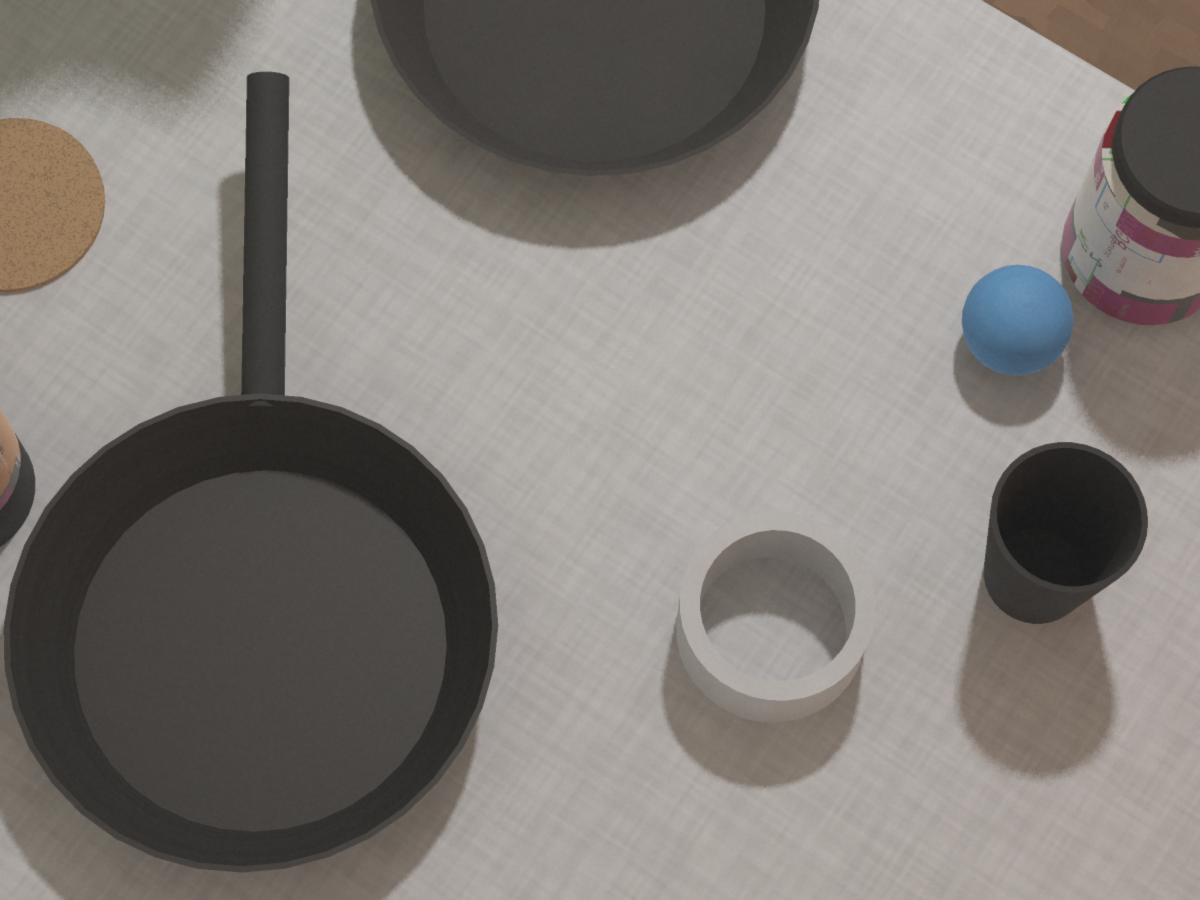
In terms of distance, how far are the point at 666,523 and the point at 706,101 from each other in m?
0.237

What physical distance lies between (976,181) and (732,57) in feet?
0.484

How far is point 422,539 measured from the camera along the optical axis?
134.2 cm

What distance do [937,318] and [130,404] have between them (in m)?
0.423

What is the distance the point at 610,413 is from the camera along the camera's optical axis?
4.514 ft

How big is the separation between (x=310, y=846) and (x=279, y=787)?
1.95 inches

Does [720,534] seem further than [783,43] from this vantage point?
No

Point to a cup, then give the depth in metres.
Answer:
(1061, 530), 1.347 metres

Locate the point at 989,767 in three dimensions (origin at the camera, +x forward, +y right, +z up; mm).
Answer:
(1318, 193, -157)

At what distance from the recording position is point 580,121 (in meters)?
1.424

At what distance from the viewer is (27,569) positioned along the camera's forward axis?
4.274ft

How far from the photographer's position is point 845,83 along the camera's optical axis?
4.716 ft

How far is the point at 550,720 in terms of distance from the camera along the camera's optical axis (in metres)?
1.324

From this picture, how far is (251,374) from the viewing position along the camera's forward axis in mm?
1333

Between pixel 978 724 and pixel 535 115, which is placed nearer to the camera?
pixel 978 724

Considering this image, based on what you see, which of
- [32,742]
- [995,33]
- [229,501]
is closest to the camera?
[32,742]

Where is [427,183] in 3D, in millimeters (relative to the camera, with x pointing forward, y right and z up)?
(1416, -92, 142)

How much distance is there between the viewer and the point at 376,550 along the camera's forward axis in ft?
4.419
